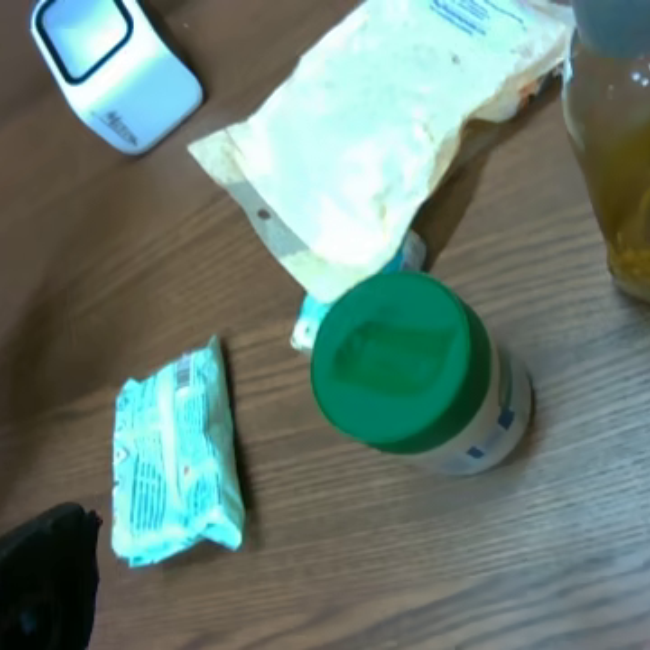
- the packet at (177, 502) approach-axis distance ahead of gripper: 0.168 meters.
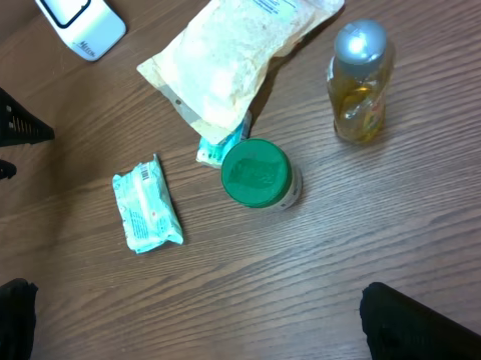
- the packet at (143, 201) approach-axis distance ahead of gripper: 0.304 meters.
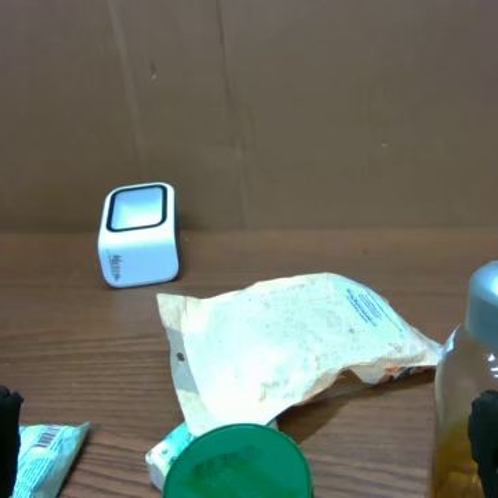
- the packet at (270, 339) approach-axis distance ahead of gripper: 0.208 meters.
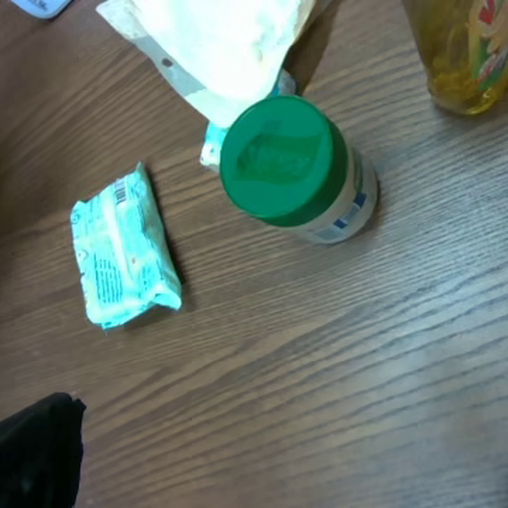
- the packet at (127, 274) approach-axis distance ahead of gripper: 0.230 meters.
